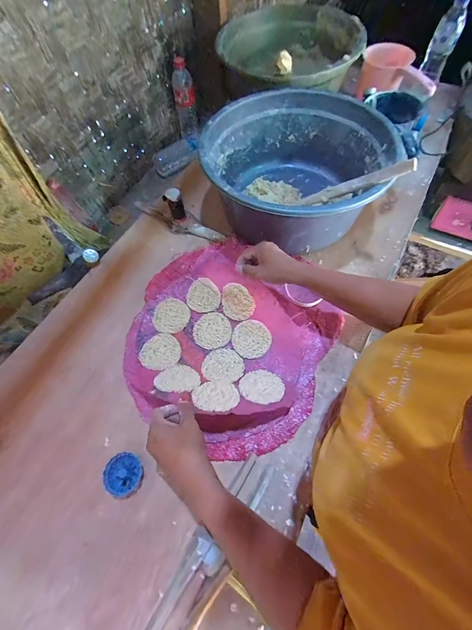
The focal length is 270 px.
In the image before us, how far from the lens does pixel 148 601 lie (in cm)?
39.3

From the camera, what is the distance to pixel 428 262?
5.721 ft

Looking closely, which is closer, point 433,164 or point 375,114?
point 375,114

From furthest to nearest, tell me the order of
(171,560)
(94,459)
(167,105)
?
1. (167,105)
2. (94,459)
3. (171,560)

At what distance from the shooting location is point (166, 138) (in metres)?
0.970

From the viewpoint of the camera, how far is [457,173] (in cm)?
88.0

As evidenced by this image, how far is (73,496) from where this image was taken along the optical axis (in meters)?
0.454

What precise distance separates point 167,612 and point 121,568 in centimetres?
11.8

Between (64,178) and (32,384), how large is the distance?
1.753 feet

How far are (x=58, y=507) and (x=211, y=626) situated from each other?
290mm

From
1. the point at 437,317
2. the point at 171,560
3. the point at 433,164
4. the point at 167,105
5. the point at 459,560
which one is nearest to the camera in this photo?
the point at 459,560

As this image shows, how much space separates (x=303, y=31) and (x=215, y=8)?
0.292 meters

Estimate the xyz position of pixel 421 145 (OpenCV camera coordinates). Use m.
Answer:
(0.540, -0.492, 0.795)

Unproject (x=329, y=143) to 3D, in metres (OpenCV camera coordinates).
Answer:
(0.247, -0.452, 0.721)

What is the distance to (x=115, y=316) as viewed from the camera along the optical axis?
633 millimetres

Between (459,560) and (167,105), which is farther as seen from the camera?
(167,105)

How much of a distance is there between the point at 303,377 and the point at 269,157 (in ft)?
2.061

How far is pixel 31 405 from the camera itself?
542 millimetres

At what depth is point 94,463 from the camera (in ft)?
1.583

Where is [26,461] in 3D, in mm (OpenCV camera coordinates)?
(-377, 263, 492)

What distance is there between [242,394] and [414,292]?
338mm

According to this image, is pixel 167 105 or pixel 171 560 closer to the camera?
pixel 171 560

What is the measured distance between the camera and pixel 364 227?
0.681 meters
